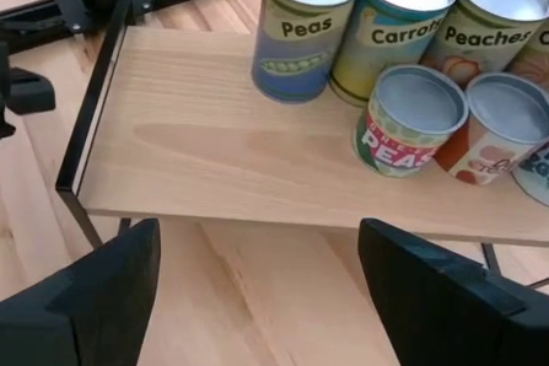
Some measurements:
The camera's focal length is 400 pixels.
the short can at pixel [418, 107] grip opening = 5.6 centimetres.
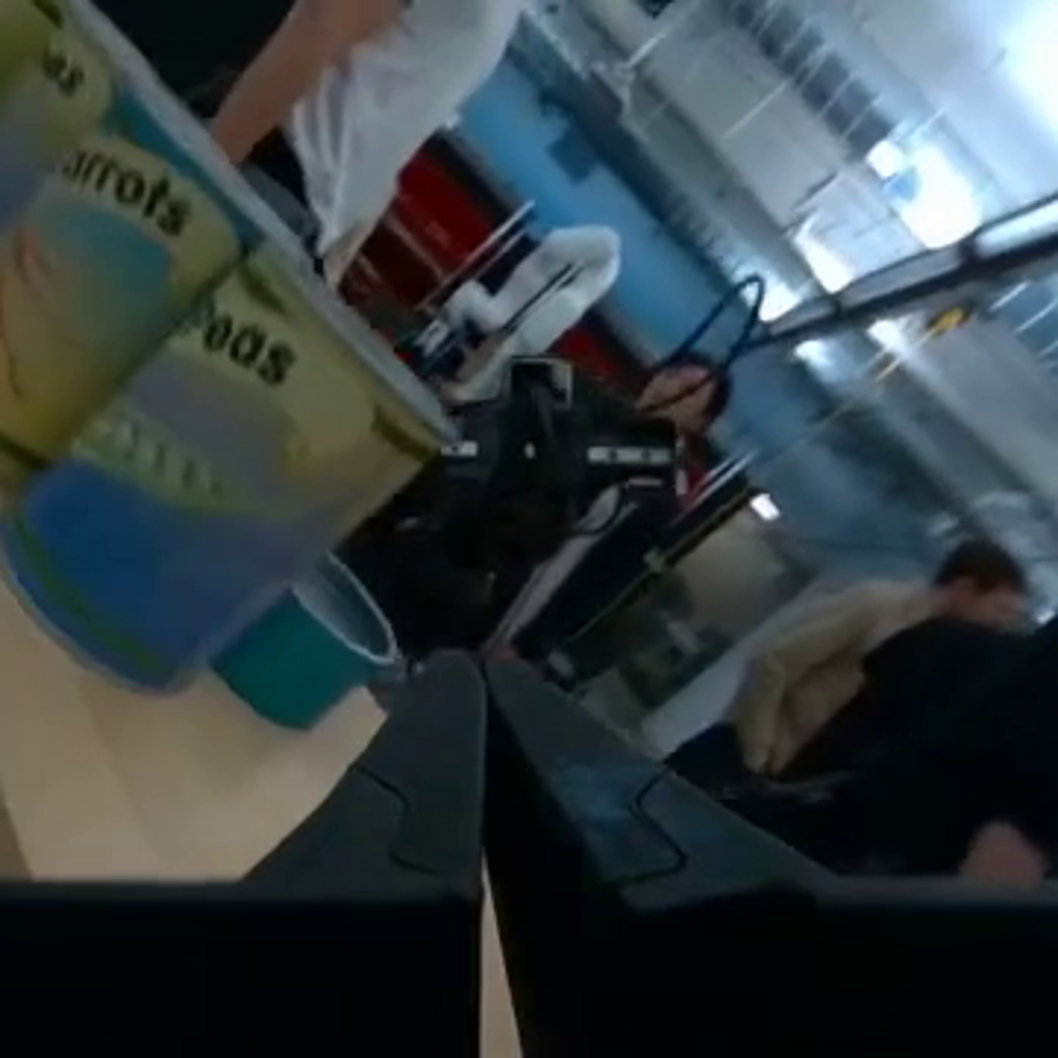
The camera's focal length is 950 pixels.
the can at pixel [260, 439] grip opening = 5.8 centimetres.
